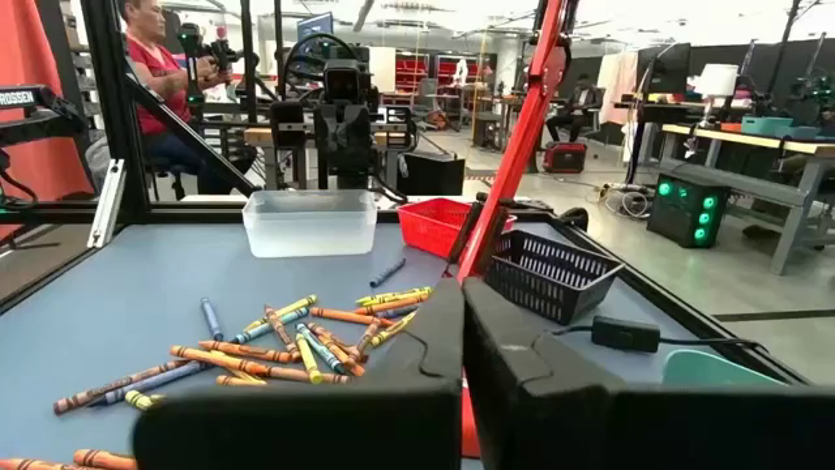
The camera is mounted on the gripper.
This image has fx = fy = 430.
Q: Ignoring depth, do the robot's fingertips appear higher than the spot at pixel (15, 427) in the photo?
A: Yes.
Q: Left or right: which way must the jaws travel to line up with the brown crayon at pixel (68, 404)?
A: Left for the brown crayon at pixel (68, 404).
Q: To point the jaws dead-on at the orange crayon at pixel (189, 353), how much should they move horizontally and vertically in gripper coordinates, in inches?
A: Shift 8.0 in left and 6.4 in down.
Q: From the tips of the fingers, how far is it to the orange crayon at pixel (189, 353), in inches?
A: approx 13.0 in
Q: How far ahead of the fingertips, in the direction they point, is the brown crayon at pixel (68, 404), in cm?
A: Approx. 14.7 cm.
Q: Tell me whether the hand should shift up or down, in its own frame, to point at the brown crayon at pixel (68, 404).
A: Go down.
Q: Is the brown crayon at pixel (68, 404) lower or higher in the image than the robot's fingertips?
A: In the image, the brown crayon at pixel (68, 404) appears lower than the robot's fingertips.
